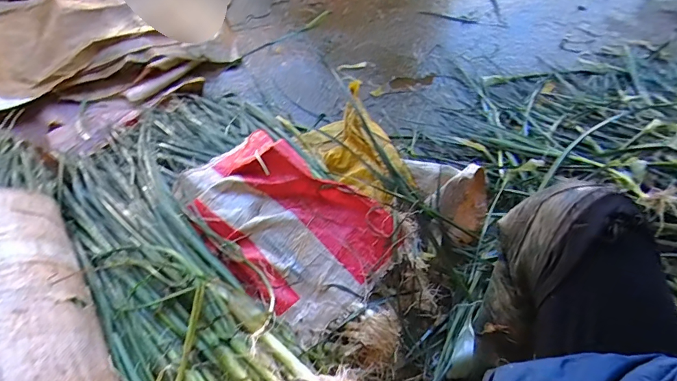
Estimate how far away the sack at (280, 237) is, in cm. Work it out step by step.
Edge pixels: (186, 171), (347, 314)
Actual span ≈ 36.0 cm
Span in pixels = sqrt((347 - 186)^2 + (314 - 171)^2) = 215 px
Focal length ≈ 410 px
Distance from the camera = focal length * actual span / span in pixels = 410 * 36.0 / 215 = 68.7 cm
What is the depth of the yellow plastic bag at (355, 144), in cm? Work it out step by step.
Edge pixels: (343, 112), (416, 188)
Actual span ≈ 19.6 cm
Span in pixels = sqrt((416 - 343)^2 + (188 - 112)^2) = 105 px
Distance from the camera = focal length * actual span / span in pixels = 410 * 19.6 / 105 = 76.5 cm
